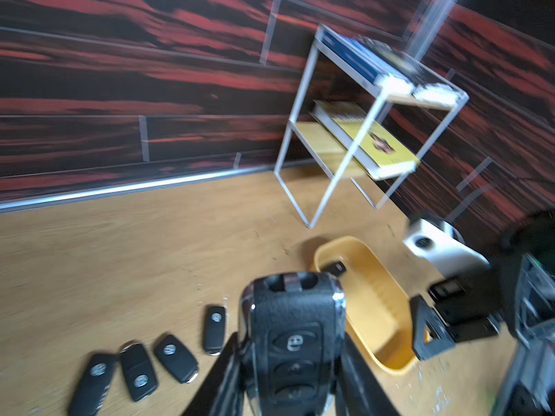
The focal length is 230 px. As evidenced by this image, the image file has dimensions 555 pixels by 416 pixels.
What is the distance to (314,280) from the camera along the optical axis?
2.86 inches

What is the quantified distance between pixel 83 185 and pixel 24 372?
30.2cm

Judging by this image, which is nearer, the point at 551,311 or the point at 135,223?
the point at 551,311

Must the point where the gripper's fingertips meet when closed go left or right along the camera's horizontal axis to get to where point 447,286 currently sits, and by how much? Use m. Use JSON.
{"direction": "right", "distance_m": 0.211}

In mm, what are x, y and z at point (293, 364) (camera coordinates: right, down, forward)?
(5, 45, 70)

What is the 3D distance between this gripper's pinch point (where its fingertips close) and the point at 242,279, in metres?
0.384

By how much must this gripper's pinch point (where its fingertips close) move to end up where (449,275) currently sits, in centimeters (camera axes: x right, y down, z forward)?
(21.2, 2.8, 19.0)

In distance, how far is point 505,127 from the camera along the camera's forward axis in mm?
568

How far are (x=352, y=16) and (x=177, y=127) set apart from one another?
1.451 feet

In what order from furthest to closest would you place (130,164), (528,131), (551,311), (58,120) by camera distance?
(528,131) > (130,164) > (58,120) > (551,311)

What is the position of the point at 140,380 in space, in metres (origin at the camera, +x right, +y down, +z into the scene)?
(-0.181, 0.214, 0.312)

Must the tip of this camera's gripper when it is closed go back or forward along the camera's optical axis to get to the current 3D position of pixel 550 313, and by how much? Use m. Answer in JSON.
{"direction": "forward", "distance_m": 0.096}

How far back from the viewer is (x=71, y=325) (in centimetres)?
34.2

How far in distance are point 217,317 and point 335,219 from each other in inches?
15.91

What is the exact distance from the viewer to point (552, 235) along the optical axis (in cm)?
24.1

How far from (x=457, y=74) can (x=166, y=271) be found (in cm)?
85.3

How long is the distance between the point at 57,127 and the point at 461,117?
906 millimetres

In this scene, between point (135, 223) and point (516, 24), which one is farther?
point (516, 24)

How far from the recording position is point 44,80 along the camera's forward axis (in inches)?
13.19

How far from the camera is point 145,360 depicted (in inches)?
12.89

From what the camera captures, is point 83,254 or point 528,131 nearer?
point 83,254

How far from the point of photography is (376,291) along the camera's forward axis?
20.85 inches

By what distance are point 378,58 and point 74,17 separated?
1.532ft

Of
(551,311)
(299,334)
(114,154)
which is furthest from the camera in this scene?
(114,154)

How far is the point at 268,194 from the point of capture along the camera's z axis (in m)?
0.642

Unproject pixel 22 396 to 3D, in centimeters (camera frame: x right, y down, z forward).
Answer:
(-30.5, 21.1, 28.7)

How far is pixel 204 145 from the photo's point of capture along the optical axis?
0.560 m
